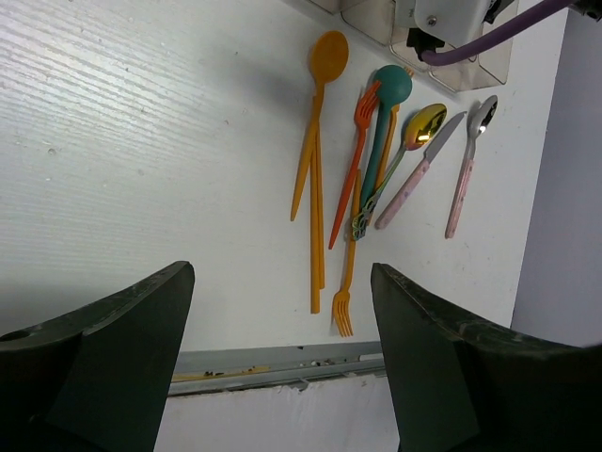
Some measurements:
closer to camera: pixel <435, 299> or pixel <142, 187>?
pixel <435, 299>
Which one is more in the foreground, pixel <86, 250> or pixel <336, 273>?
pixel <86, 250>
So how far away from us is pixel <177, 31> in this picture? Report lengths in centimetres. Number only.
26.4
From this vantage point, how far off is pixel <53, 126>? Report lengths in centimetres. Number only.
22.6
camera to pixel <430, 241> distance pls
Report lengths in centimetres. Number only.
49.8
